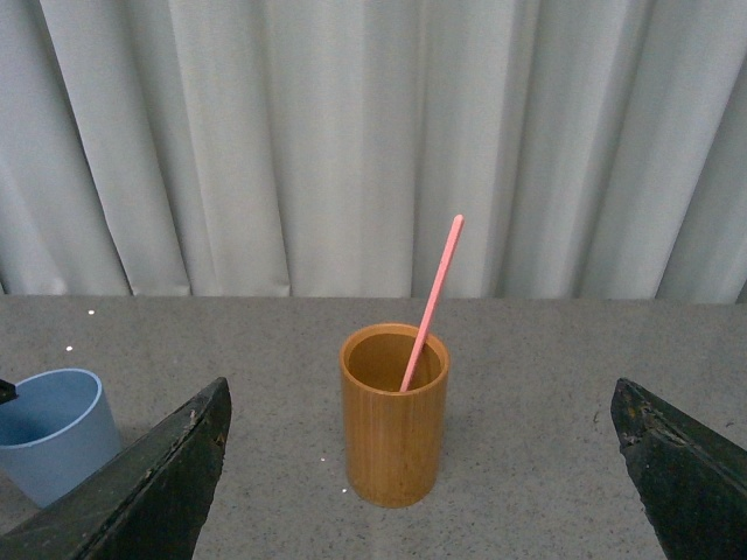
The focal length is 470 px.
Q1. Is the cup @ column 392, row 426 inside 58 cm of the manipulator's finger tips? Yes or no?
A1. yes

